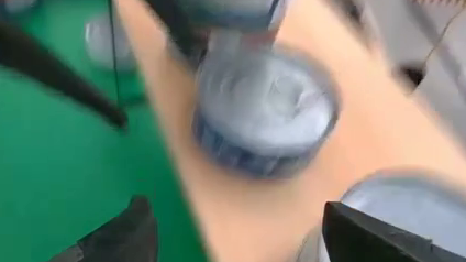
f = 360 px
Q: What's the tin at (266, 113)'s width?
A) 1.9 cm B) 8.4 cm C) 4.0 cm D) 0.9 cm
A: B)
